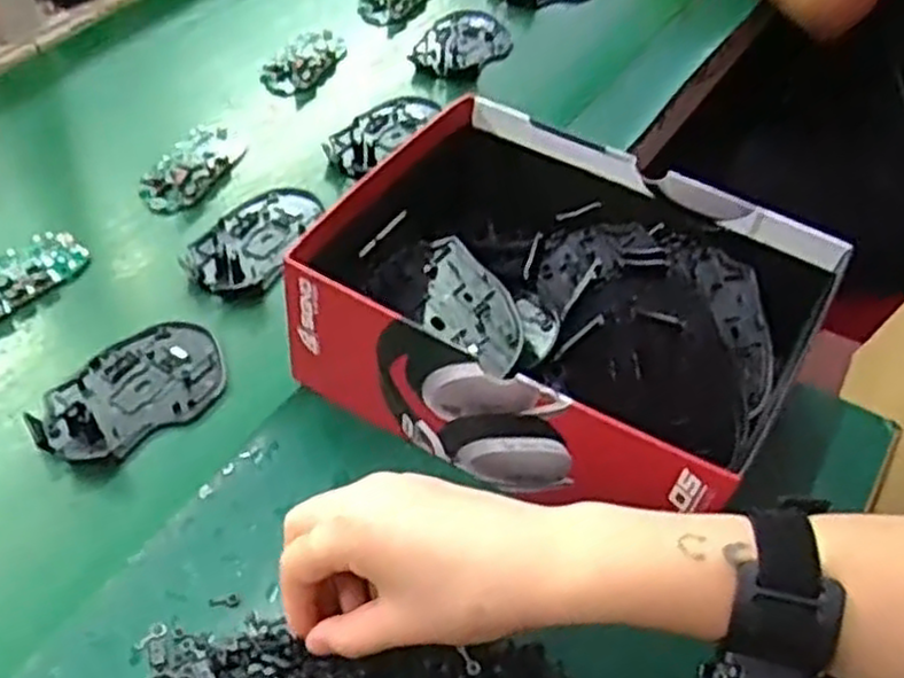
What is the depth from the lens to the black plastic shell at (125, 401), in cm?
47.9
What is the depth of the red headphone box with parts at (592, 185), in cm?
46.5
